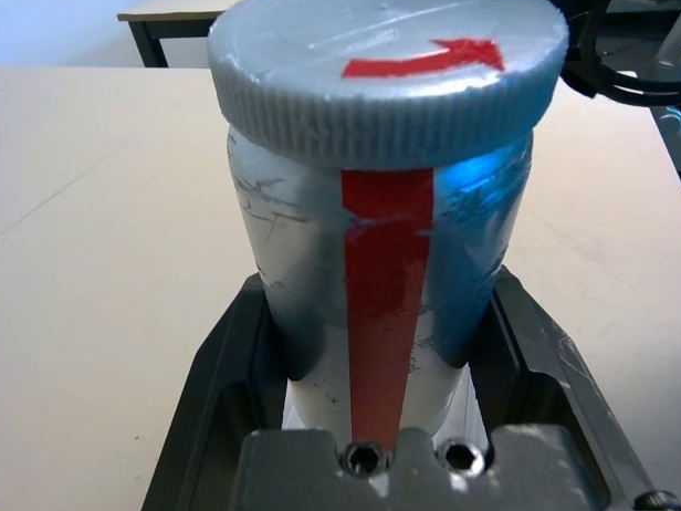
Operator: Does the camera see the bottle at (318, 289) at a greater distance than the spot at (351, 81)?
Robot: Yes.
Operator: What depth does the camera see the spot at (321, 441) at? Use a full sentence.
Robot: The estimated depth of the spot at (321, 441) from the camera is 6.2 cm.
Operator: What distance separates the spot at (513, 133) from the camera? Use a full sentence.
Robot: The spot at (513, 133) is at a depth of 5.8 cm.
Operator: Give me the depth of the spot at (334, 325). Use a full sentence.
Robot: The spot at (334, 325) has a depth from the camera of 8.1 cm.
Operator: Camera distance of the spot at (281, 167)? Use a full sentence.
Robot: Seen from the camera, the spot at (281, 167) lies at a depth of 6.4 cm.
